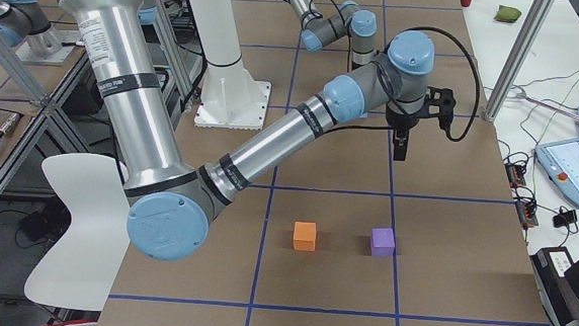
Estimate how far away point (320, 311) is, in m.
1.010
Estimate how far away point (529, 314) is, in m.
1.002
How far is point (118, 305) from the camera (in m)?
1.016
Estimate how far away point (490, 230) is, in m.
1.154
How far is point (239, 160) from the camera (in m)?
0.739
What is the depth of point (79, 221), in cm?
161.5
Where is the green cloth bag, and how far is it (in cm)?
(505, 13), 201.8 cm
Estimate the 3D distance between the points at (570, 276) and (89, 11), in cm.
120.8
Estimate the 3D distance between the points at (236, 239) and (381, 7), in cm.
145.7
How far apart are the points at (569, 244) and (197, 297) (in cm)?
119.1
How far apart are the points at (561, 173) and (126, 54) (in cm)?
142.1
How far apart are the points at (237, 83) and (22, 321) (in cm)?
148.6
